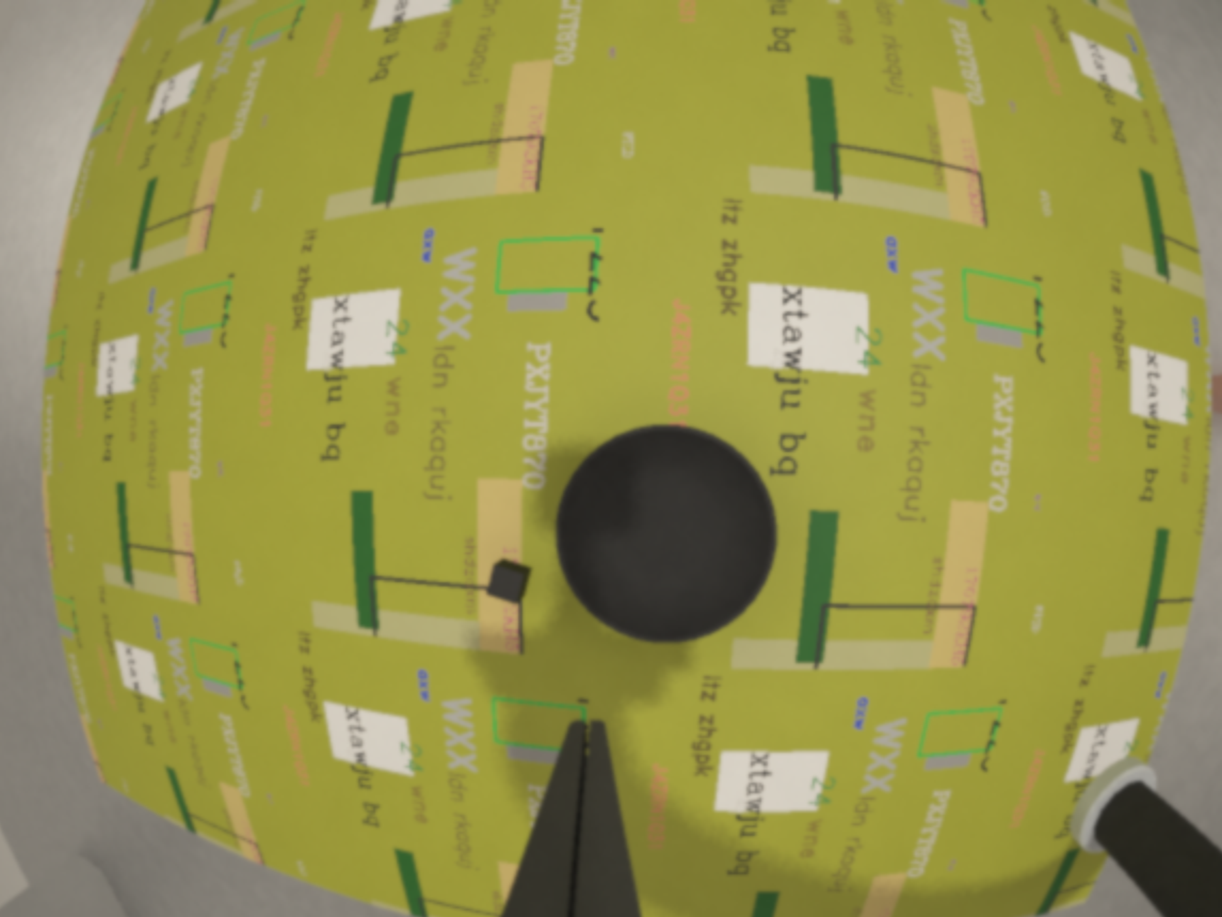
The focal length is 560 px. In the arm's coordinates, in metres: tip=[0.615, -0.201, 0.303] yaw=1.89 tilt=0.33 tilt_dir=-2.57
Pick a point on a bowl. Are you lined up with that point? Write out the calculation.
Bowl: at (666, 534)
Going straight down, the gripper lands at: (652, 536)
Offset right in the image ≈ 0.009 m
Offset up in the image ≈ 0.001 m
Image right, in the arm's axes = (cos(yaw), sin(yaw)) = (cos(1.89), sin(1.89)) = (-0.314, 0.949)
Image up, in the arm's axes = (-sin(yaw), cos(yaw)) = (-0.949, -0.314)
Move = offset right * image right + offset up * image up = 0.009 * (-0.314, 0.949) + 0.001 * (-0.949, -0.314) = (-0.004, 0.008) m
Target = tip + move = (0.615, -0.201) + (-0.004, 0.008) = (0.611, -0.193) m
Length of the move = sqrt((-0.004)^2 + 0.008^2) = 0.009 m
Lined up (within 0.02 m)? 0.009 < 0.02, so yes
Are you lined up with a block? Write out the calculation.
Block: at (508, 581)
Going straight down, the gripper lands at: (652, 536)
Offset right in the image ≈ -0.082 m
Offset up in the image ≈ -0.022 m
Image right, in the arm's axes = (cos(yaw), sin(yaw)) = (cos(1.89), sin(1.89)) = (-0.314, 0.949)
Image up, in the arm's axes = (-sin(yaw), cos(yaw)) = (-0.949, -0.314)
Move = offset right * image right + offset up * image up = -0.082 * (-0.314, 0.949) + (-0.022) * (-0.949, -0.314) = (0.047, -0.071) m
Target = tip + move = (0.615, -0.201) + (0.047, -0.071) = (0.662, -0.272) m
Length of the move = sqrt(0.047^2 + (-0.071)^2) = 0.085 m
Lined up (within 0.02 m)? 0.085 >= 0.02, so no
